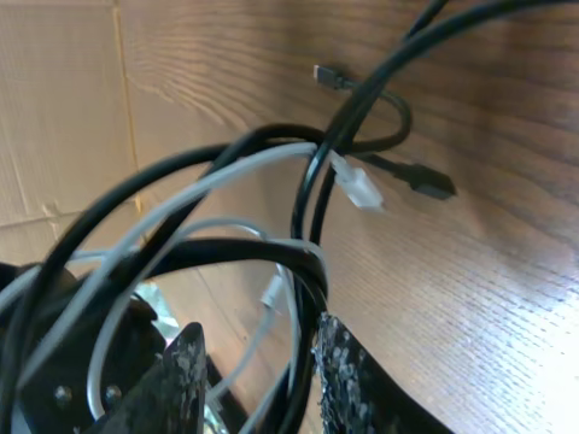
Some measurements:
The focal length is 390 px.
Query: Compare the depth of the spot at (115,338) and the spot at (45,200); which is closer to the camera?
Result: spot at (115,338)
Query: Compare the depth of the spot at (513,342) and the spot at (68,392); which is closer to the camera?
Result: spot at (68,392)
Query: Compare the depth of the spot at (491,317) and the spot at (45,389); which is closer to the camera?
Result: spot at (45,389)
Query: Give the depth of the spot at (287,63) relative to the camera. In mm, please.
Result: 273
